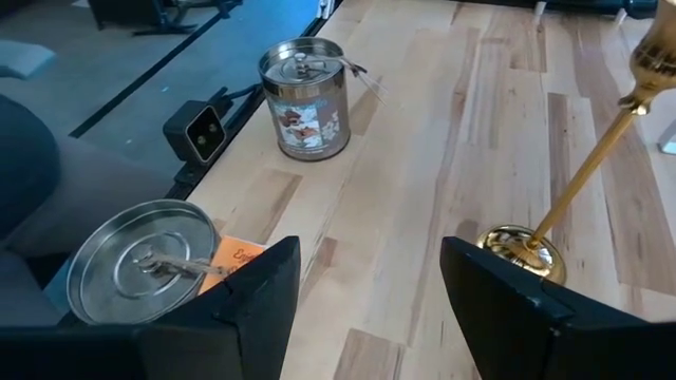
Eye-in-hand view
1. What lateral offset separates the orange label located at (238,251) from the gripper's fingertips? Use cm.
left: 6.7 cm
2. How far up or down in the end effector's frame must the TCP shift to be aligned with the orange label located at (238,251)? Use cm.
down: 3.8 cm
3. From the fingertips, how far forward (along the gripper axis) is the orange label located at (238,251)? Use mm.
approximately 61 mm
